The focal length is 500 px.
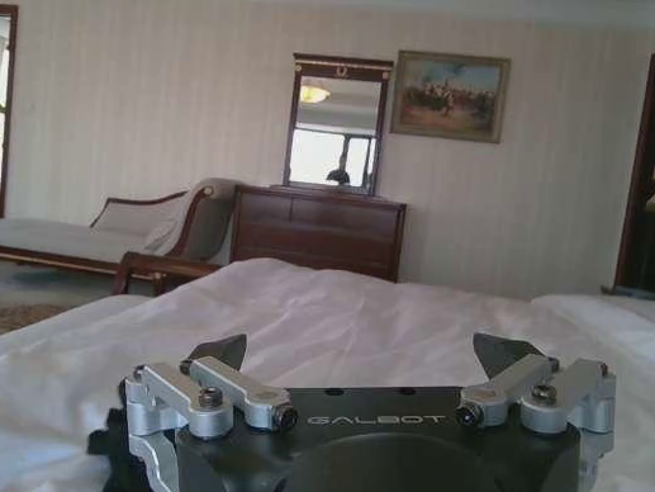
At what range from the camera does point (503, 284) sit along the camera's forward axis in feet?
11.758

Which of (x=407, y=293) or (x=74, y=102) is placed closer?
(x=407, y=293)

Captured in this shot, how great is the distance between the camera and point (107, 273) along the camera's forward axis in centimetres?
350.1

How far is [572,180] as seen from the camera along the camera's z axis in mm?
3451

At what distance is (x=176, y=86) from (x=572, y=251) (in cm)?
311.9

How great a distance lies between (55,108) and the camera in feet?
12.608

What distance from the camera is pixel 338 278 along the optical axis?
161.6cm

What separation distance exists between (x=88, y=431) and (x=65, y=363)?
0.509 feet

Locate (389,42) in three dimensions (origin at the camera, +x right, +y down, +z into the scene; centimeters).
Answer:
(44.2, -145.2, 350.9)

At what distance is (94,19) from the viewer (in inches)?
147.07

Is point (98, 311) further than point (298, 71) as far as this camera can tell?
No

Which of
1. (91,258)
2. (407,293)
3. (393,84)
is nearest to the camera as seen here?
(407,293)

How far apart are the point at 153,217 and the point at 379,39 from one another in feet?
6.888

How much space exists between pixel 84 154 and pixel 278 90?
1595 mm

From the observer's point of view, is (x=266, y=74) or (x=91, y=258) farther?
(x=266, y=74)

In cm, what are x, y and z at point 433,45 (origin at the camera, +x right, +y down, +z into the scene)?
(75.2, -142.1, 347.3)

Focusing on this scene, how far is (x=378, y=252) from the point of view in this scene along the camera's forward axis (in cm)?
322.0

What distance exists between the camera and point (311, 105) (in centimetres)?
359.2

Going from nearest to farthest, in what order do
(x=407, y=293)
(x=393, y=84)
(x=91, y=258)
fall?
(x=407, y=293)
(x=91, y=258)
(x=393, y=84)

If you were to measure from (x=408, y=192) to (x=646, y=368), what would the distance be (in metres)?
2.616

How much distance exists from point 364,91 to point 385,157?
493mm

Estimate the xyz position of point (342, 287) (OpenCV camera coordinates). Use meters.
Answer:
(0.045, 0.121, 1.490)

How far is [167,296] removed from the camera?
113.7cm
